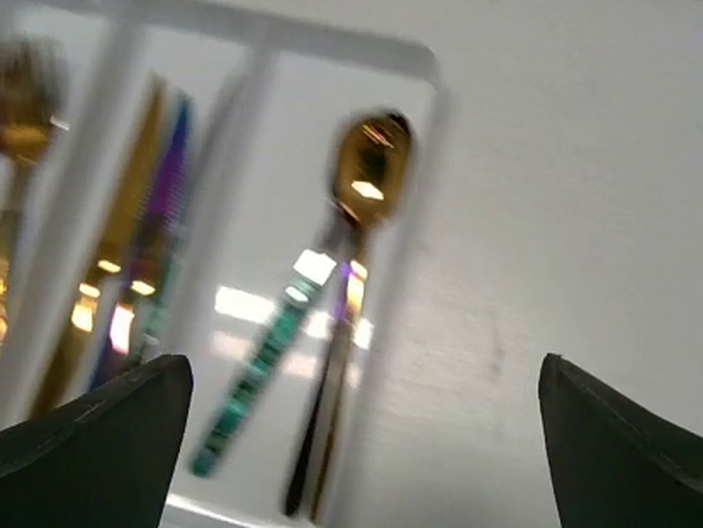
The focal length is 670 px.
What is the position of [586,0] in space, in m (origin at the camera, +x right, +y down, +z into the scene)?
(0.136, -0.151, 0.382)

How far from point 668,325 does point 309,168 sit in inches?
8.21

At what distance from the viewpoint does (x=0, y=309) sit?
14.53 inches

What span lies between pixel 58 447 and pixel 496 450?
0.881 ft

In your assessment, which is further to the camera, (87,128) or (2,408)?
(87,128)

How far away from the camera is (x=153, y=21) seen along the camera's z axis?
0.402 metres

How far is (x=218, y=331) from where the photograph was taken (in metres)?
0.358

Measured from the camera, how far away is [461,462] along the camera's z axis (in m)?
0.328

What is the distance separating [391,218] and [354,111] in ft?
0.228

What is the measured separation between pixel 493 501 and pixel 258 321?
0.499 feet

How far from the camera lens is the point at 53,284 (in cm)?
37.4

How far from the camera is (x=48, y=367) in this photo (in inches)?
14.16

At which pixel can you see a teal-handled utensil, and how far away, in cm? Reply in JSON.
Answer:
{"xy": [255, 367], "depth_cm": 34.2}

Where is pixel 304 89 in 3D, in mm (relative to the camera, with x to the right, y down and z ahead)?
(-26, -99, 387)

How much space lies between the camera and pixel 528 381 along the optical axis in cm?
33.4

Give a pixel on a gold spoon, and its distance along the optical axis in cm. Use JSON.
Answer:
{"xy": [365, 172], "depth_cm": 34.7}

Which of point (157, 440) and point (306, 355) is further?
point (306, 355)

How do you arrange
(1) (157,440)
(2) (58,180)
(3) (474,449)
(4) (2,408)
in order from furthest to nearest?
(2) (58,180) > (4) (2,408) > (3) (474,449) > (1) (157,440)

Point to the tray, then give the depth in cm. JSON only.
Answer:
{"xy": [255, 28], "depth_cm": 38.1}

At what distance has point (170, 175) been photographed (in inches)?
14.96
